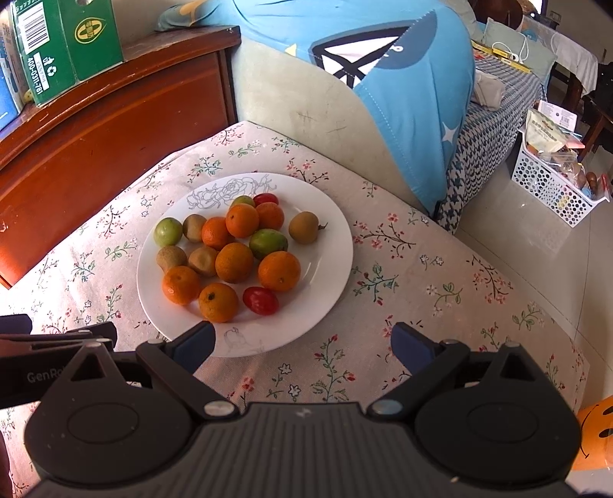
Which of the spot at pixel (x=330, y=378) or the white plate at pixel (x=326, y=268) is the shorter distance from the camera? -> The spot at pixel (x=330, y=378)
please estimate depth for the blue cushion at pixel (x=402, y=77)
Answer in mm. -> 198 mm
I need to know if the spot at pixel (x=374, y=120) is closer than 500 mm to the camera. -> Yes
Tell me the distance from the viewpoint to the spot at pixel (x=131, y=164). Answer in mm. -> 325 mm
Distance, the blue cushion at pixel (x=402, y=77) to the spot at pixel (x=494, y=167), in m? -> 0.580 m
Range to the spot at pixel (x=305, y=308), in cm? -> 21.8 cm
